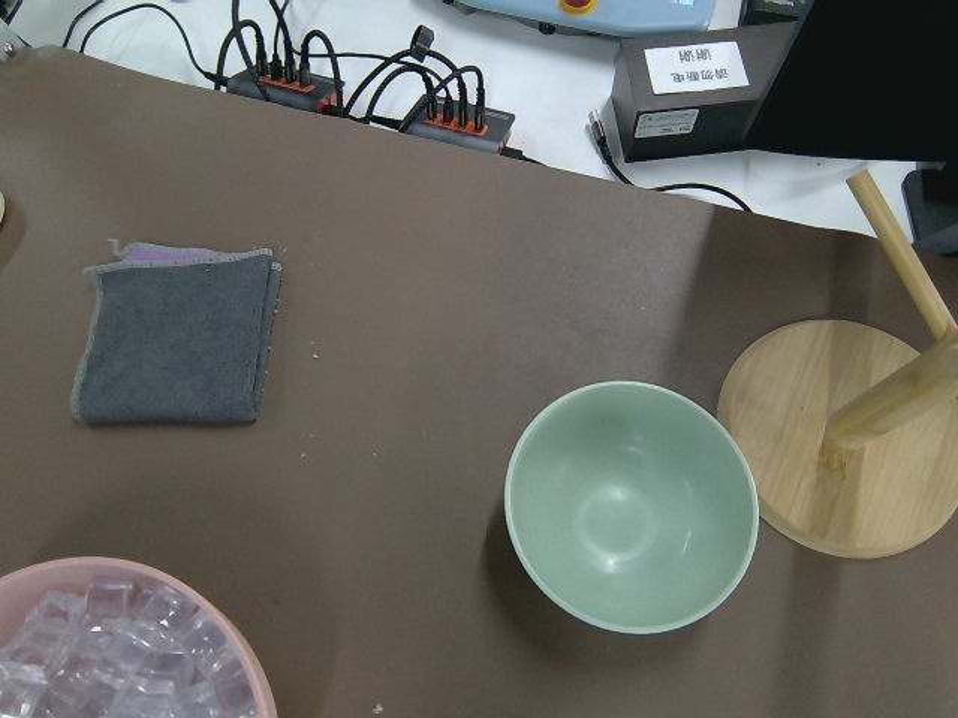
Q1. If the camera pans steadily, which direction, right or left, keeps the wooden stand at (840, 415) in view the longest?
A1. right

Q2. Suppose the image were accidentally flipped left-to-right. On which side of centre would the pale green bowl at (633, 501) then be, left or right?
A2. left

Q3. If the robot was trying to centre the pale green bowl at (633, 501), did its aim overshoot to the left?
A3. yes

Q4. After a left-right mirror of this image, would the part of the wooden stand at (840, 415) sit in the left or right half?
A4. left

